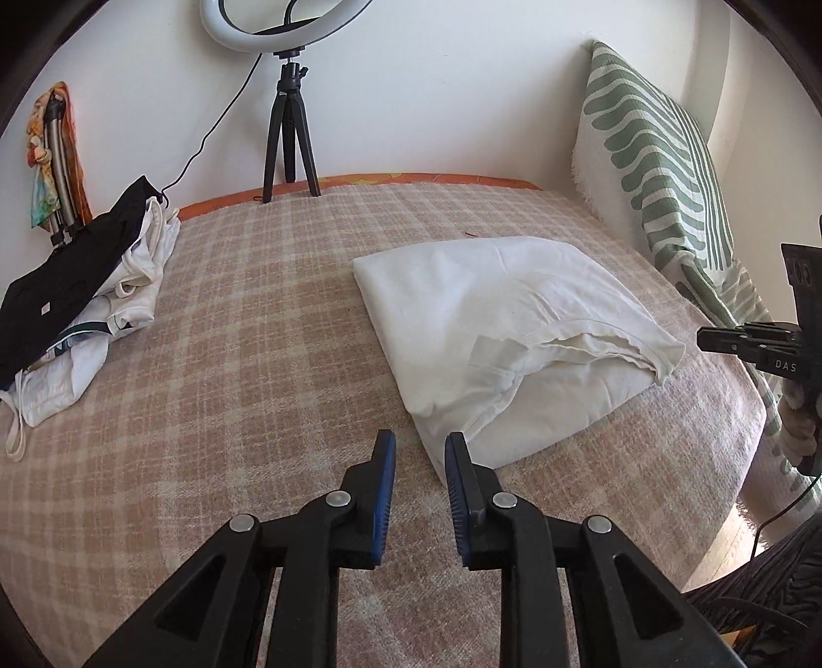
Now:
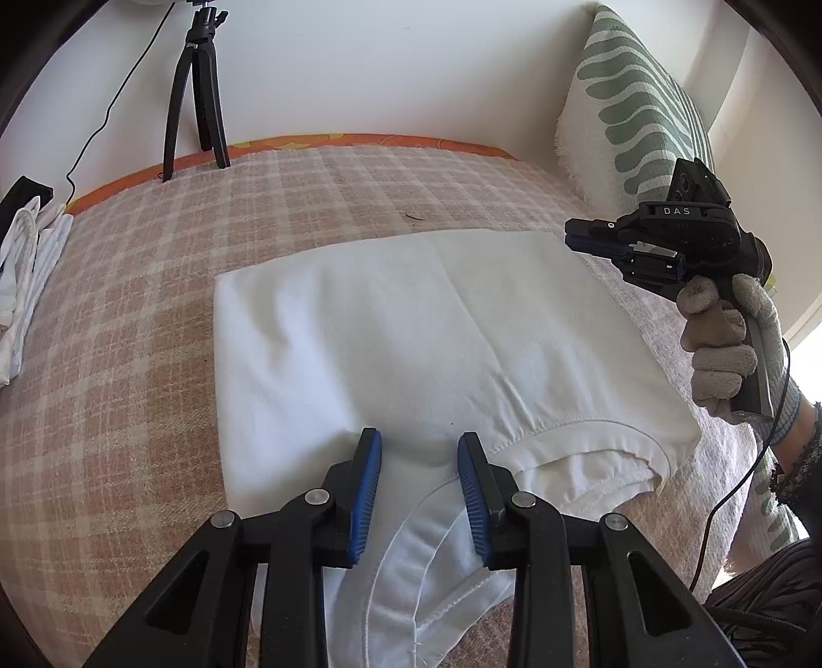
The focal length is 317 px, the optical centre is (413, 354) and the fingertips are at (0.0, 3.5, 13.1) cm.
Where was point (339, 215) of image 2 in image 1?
[419, 232]
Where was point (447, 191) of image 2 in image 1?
[491, 216]
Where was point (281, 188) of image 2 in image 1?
[370, 213]
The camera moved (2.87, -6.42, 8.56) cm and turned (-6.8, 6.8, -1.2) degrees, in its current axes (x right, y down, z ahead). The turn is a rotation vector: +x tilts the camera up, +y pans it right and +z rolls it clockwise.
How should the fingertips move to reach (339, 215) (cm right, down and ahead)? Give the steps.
In image 1: (419, 232)
Lens distortion: too large to triangulate
Estimated depth ≈ 22.3 cm
Right of the camera ≈ -5.7 cm
Down from the camera ≈ -10.7 cm
From the fingertips = (right, down, depth) − fingertips = (-5.7, -10.7, 22.3) − (0.0, 3.5, 13.1) = (-5.7, -14.2, 9.2) cm
Would the fingertips close on that exact spot? no
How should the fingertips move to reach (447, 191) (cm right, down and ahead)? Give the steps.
In image 1: (491, 216)
Lens distortion: significant, but it mostly cancels in the depth
With the camera's turn undone = (491, 216) rotated by (6.8, -6.8, 1.2) degrees = (459, 174)
Disparity in y = 174 − 191 = -17 px
Pixels from centre = 174 − 354 = -180 px
Depth = (focal length × move down − pixels from centre × move ahead) ÷ disparity = (317 × (-6.42) − (-180) × 8.56) ÷ (-17) = (-2035.14 − (-1540.8)) ÷ (-17) = -494.34 ÷ (-17) = 29.1 cm
Right of the camera ≈ 3.4 cm
Down from the camera ≈ -16.5 cm
From the fingertips = (right, down, depth) − fingertips = (3.4, -16.5, 29.1) − (0.0, 3.5, 13.1) = (3.4, -20.0, 16.0) cm
Would the fingertips close on that exact spot? no
